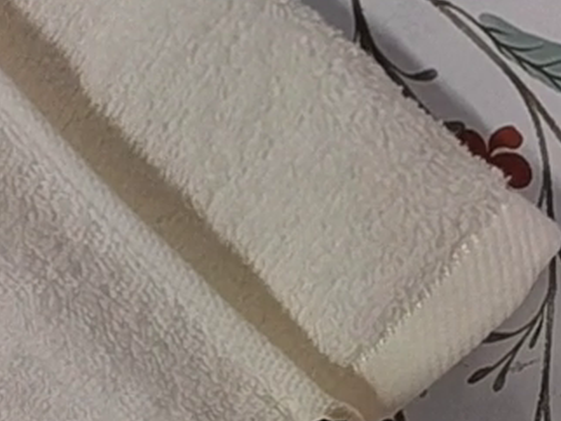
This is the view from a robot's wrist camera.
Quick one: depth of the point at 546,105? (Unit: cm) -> The distance from the camera to the point at 546,105 is 9.9cm.
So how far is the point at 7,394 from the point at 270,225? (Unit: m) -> The 3D distance between the point at 7,394 and the point at 270,225 comes to 0.072m.
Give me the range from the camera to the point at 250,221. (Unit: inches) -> The depth of the point at 250,221 is 4.1in.
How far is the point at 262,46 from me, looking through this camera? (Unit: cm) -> From the lens, the point at 262,46 is about 9.9cm away.
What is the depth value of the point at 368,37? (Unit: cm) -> The depth of the point at 368,37 is 10.2cm.
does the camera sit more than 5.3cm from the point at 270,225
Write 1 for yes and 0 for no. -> 1
